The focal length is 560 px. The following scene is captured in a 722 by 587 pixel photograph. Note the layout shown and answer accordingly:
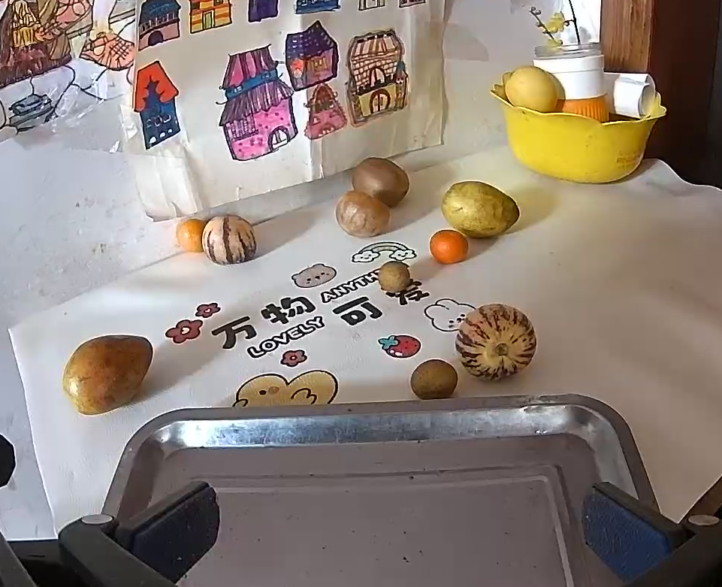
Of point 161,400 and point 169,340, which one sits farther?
point 169,340

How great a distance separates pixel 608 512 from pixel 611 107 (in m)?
0.624

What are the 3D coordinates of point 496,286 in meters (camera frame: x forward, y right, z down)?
(0.470, 0.115, -0.007)

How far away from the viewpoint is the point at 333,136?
1.949ft

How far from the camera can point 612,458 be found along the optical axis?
0.291 meters

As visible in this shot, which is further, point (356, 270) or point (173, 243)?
point (173, 243)

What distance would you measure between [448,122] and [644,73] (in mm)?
258

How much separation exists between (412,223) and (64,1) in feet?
1.335

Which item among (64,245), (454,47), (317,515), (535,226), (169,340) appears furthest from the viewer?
(454,47)

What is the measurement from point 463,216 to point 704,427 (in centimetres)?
28.8

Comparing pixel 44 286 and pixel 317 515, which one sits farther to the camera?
pixel 44 286

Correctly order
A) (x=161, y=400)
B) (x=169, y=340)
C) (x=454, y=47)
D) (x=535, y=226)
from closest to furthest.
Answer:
(x=161, y=400), (x=169, y=340), (x=535, y=226), (x=454, y=47)

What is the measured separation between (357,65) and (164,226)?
0.868ft

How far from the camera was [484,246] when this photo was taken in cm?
52.7

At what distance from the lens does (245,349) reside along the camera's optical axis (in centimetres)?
43.1

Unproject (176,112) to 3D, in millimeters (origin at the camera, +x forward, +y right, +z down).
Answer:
(503, -177, -176)

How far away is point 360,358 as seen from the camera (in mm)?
410

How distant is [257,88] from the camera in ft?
1.748

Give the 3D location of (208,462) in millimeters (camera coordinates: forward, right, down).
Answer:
(329, -96, 103)

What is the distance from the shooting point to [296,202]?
2.019 feet

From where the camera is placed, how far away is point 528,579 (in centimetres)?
24.5

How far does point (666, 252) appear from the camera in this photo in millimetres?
494

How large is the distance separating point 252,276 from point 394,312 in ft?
0.482
